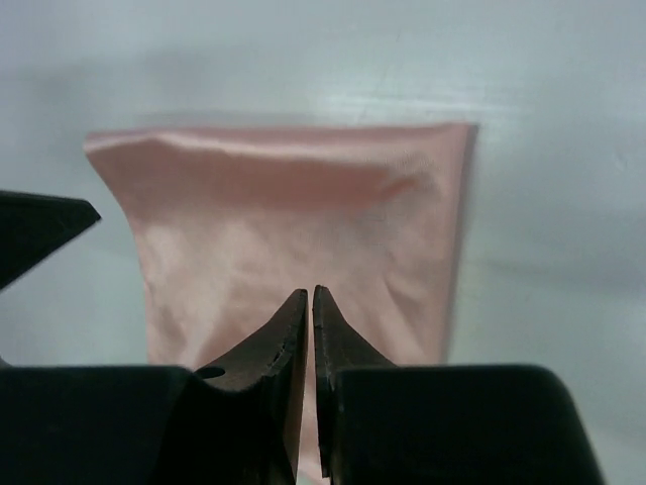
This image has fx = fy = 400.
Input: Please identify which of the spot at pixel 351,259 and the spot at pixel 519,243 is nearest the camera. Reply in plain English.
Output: It's the spot at pixel 519,243.
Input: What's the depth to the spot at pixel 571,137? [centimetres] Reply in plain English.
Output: I'd estimate 15.6 cm.
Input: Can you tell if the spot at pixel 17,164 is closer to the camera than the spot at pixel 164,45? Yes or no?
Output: No
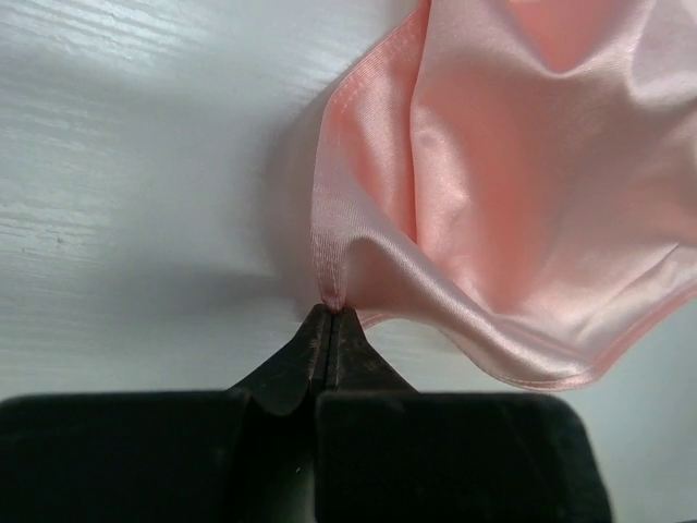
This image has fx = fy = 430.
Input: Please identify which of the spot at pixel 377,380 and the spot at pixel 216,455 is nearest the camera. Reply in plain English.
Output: It's the spot at pixel 216,455.
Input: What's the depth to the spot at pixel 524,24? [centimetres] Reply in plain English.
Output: I'd estimate 12.4 cm.
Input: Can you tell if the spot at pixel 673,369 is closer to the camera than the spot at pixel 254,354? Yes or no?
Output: No
